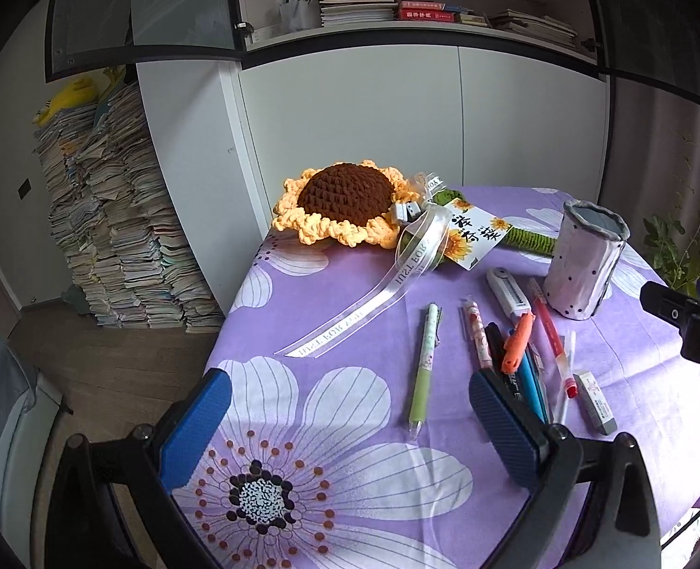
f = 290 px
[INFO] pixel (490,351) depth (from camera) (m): 0.209
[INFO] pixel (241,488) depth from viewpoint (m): 0.148
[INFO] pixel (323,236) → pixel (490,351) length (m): 0.221
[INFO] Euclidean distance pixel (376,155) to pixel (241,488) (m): 0.702
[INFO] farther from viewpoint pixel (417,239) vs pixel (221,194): pixel (221,194)
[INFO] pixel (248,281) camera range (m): 0.337
